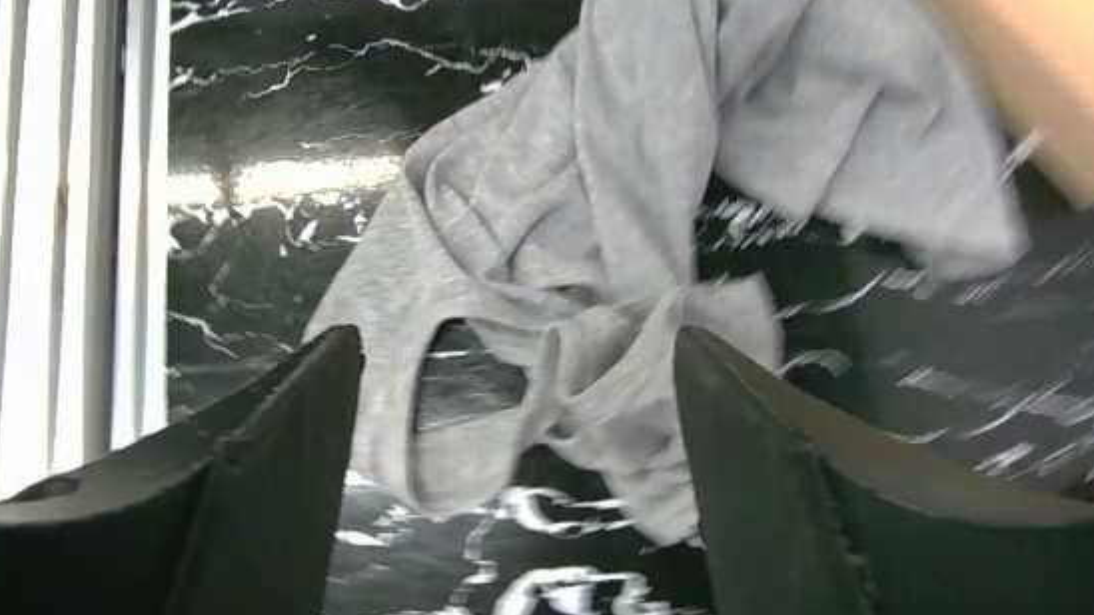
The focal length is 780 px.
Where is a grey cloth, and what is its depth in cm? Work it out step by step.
Pixel: (745, 50)
Edges: (367, 475), (919, 8)
Apparent size = sqrt((919 - 367)**2 + (475 - 8)**2) = 723 px
Physical size ~ 35.4 cm
Distance from the camera = focal length * physical size / apparent size = 780 * 35.4 / 723 = 38.2 cm
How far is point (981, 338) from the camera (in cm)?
38.8
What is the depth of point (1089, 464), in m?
0.374
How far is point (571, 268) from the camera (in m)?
0.376
